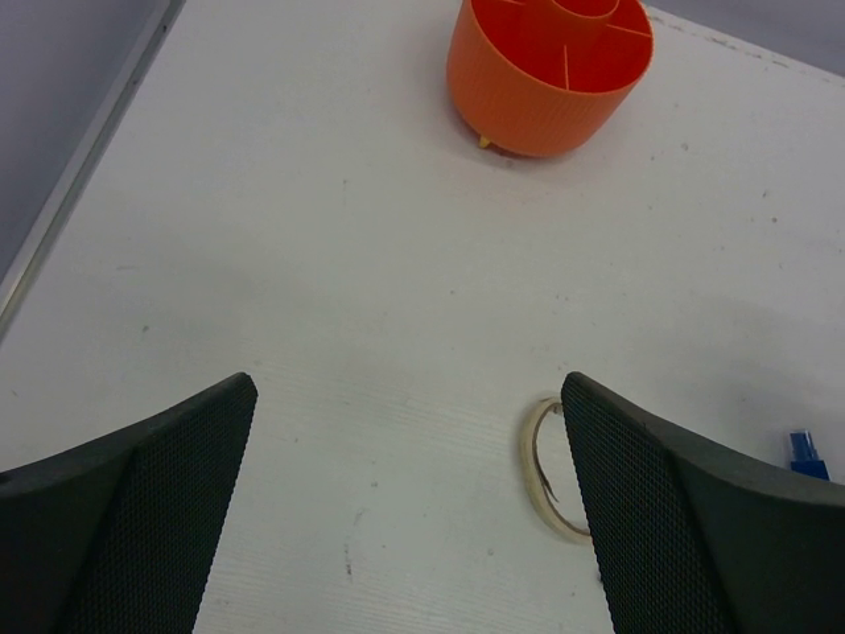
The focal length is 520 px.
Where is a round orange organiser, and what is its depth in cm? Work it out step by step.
Location: (541, 71)
Opposite edges: (448, 78), (639, 78)
Size in the image = 639 - 448 = 191 px
Real size ~ 14.5 cm
Distance from the camera = focal length * real size / size in the image = 520 * 14.5 / 191 = 39.5 cm
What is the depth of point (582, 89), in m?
0.429
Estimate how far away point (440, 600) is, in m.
0.340
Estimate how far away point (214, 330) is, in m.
0.362
